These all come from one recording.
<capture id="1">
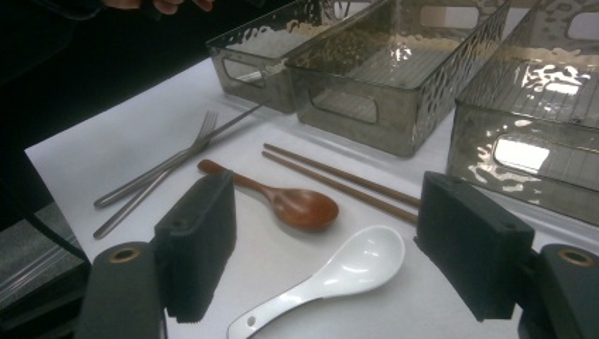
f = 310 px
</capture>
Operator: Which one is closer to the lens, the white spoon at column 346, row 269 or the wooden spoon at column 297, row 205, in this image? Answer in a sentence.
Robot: Comparing the white spoon at column 346, row 269 with the wooden spoon at column 297, row 205, the nearer to the camera is the white spoon.
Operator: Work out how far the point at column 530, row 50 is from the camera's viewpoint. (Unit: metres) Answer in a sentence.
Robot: Measured from the camera, the point at column 530, row 50 is 0.385 m away.
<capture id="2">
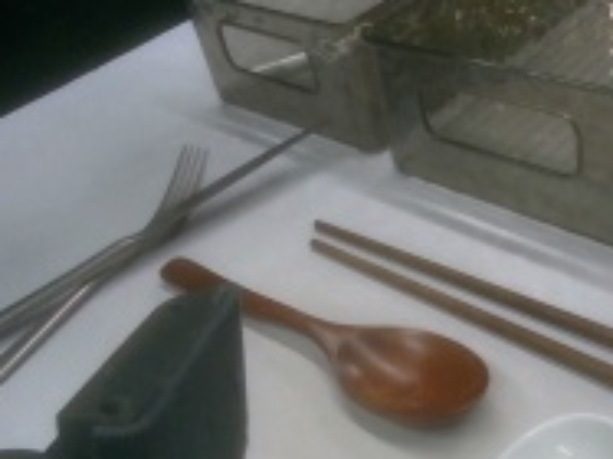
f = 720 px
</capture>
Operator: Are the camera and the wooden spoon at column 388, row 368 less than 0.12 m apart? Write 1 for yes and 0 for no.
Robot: 0
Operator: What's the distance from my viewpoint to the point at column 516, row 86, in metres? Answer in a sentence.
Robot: The camera's distance to the point at column 516, row 86 comes out to 0.284 m.
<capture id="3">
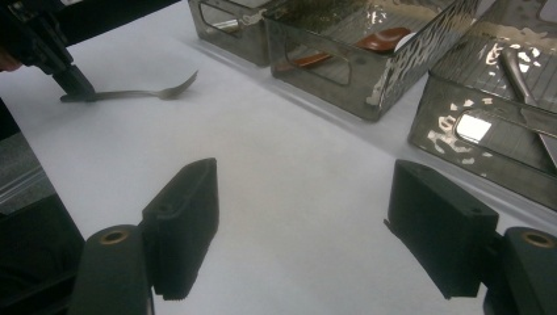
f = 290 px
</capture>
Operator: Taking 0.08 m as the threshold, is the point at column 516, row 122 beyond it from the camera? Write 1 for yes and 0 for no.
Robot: 1
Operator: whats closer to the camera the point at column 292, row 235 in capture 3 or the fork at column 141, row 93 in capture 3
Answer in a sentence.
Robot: Weighing the point at column 292, row 235 in capture 3 against the fork at column 141, row 93 in capture 3 for camera distance, the nearer is the point at column 292, row 235 in capture 3.
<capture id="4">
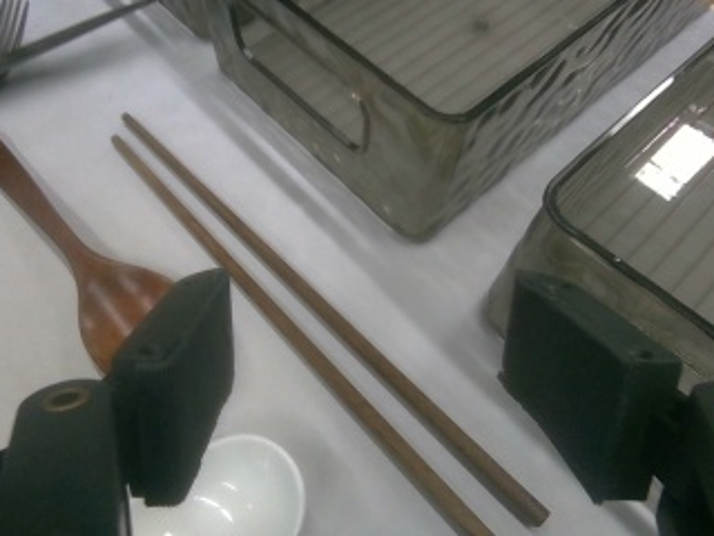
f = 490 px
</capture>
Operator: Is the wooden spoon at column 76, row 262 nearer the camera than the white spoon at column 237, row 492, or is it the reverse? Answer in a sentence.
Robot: Looking at the wooden spoon at column 76, row 262 and the white spoon at column 237, row 492, the camera sits closer to the white spoon.
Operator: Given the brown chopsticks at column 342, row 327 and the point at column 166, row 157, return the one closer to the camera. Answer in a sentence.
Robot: Between the brown chopsticks at column 342, row 327 and the point at column 166, row 157, the one that comes first in depth is the brown chopsticks at column 342, row 327.
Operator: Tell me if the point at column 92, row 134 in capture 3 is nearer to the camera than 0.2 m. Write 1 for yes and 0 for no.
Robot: 0
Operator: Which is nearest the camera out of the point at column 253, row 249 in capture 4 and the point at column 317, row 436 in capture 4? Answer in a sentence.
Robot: Of the point at column 317, row 436 in capture 4 and the point at column 253, row 249 in capture 4, the one nearer the lens is the point at column 317, row 436 in capture 4.
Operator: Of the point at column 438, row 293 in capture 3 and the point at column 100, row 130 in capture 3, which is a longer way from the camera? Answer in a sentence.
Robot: Between the point at column 100, row 130 in capture 3 and the point at column 438, row 293 in capture 3, the one that lies farther from the camera is the point at column 100, row 130 in capture 3.
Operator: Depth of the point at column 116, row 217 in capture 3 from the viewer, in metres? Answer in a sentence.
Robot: The picture puts the point at column 116, row 217 in capture 3 at a depth of 0.245 m.
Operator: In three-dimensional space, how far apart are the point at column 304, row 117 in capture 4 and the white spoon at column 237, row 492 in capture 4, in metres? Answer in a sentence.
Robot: In the real scene, the point at column 304, row 117 in capture 4 and the white spoon at column 237, row 492 in capture 4 are separated by 0.149 m, point to point.
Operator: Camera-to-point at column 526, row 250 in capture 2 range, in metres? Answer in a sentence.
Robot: Looking through the camera, the point at column 526, row 250 in capture 2 is about 0.309 m away.
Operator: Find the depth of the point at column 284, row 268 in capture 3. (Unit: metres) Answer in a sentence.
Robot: From the lens, the point at column 284, row 268 in capture 3 is about 0.206 m away.
